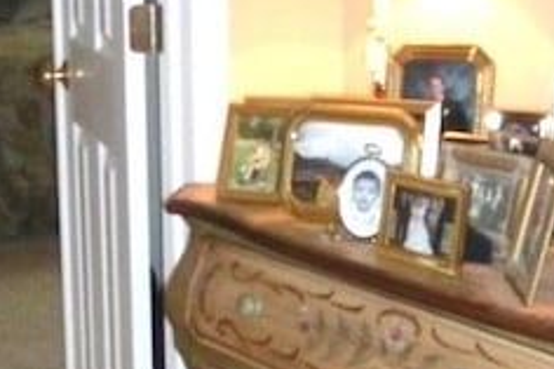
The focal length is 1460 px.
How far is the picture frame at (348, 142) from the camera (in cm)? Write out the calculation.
Opposite edges: (284, 159), (417, 159)
Physical size ≈ 19.7 cm
Size in the image = 417 − 284 = 133 px
Distance from the camera = focal length × physical size / size in the image = 1460 × 19.7 / 133 = 216.3 cm
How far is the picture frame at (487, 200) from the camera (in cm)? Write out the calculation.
Opposite edges: (480, 140), (480, 262)
Physical size ≈ 16.0 cm
Size in the image = 262 − 140 = 122 px
Distance from the camera = focal length × physical size / size in the image = 1460 × 16.0 / 122 = 191.5 cm
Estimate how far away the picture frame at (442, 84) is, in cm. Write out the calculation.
Opposite edges: (386, 88), (494, 88)
Physical size ≈ 17.1 cm
Size in the image = 494 − 386 = 108 px
Distance from the camera = focal length × physical size / size in the image = 1460 × 17.1 / 108 = 231.2 cm
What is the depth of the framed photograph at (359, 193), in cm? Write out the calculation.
Opposite edges: (369, 156), (357, 240)
Physical size ≈ 12.0 cm
Size in the image = √((369 − 357)² + (240 − 156)²) = 85 px
Distance from the camera = focal length × physical size / size in the image = 1460 × 12.0 / 85 = 206.1 cm
